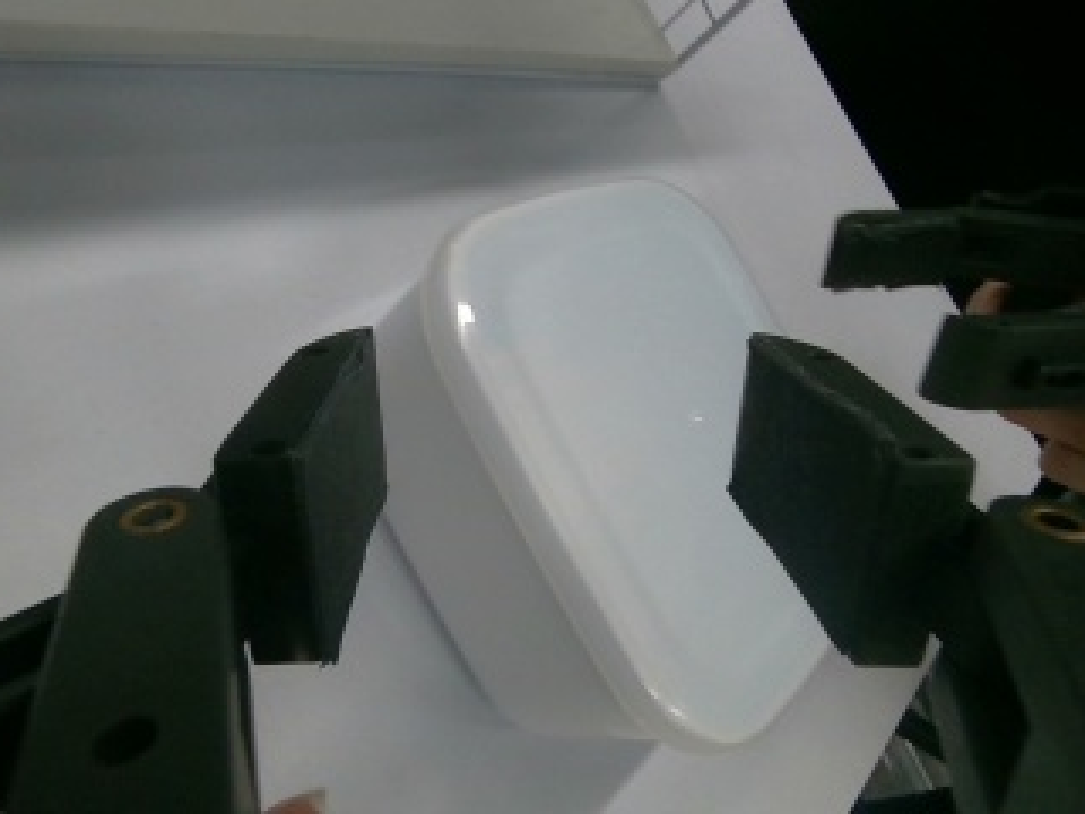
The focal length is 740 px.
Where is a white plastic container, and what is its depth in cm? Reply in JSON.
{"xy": [628, 618], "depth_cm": 14.1}
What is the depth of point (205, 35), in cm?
19.4
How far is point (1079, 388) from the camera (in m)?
0.18
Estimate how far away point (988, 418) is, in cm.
46.5
